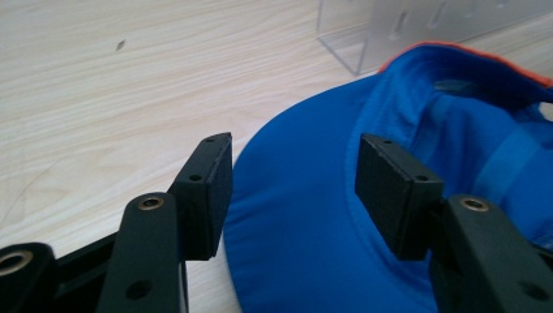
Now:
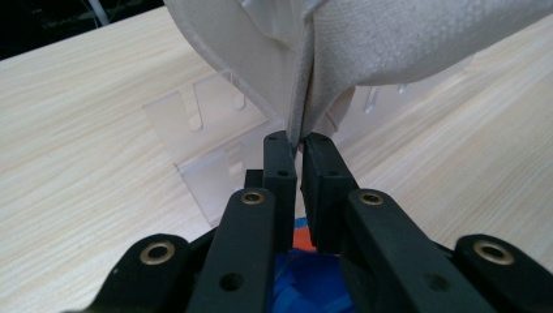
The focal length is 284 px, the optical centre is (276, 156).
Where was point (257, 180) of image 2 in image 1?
on the gripper
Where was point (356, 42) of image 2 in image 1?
out of view
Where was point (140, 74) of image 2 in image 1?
out of view
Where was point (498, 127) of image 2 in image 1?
out of view
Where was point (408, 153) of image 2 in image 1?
[526, 55]
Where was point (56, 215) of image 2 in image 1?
[220, 51]
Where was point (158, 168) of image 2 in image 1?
[301, 34]
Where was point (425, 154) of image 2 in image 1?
[543, 58]
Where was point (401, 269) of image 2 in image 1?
on the gripper
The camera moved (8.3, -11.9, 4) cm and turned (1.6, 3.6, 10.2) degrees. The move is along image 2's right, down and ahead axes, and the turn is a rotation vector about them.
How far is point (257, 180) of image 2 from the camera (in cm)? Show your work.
Same point in image 1: it moves with the camera, so can't triangulate
Depth by eye ≈ 10.2 cm
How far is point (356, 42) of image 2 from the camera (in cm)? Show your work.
Same point in image 1: out of view, so can't triangulate
Depth by eye ≈ 8.8 cm
